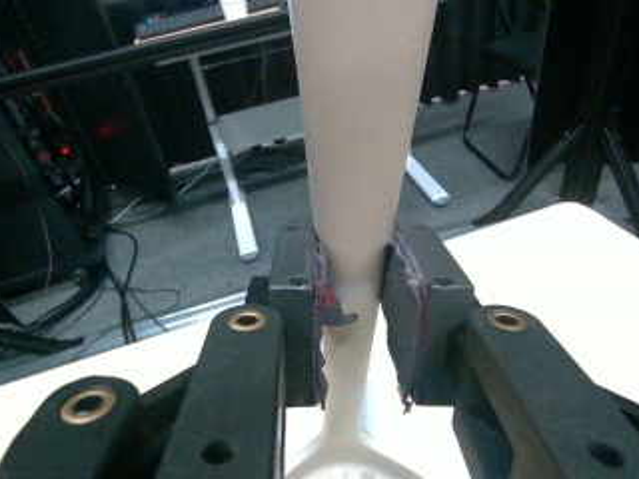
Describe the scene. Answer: A dark two-fingered gripper is closed around a pale, column-like object that stands over a white tabletop. Behind it is a grey carpeted floor with a metal-legged desk, a folding chair and loose black cables. Dark curtains or panels line the background.
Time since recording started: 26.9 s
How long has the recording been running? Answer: It has been running for 26.9 seconds.
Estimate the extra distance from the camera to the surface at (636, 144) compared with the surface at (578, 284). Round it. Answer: about 93 centimetres
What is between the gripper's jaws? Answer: A pale, column-like object.
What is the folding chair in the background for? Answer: Sitting on.
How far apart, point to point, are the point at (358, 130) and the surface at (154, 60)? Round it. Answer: about 98 centimetres
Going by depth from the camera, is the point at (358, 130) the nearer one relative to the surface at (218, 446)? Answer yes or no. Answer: no
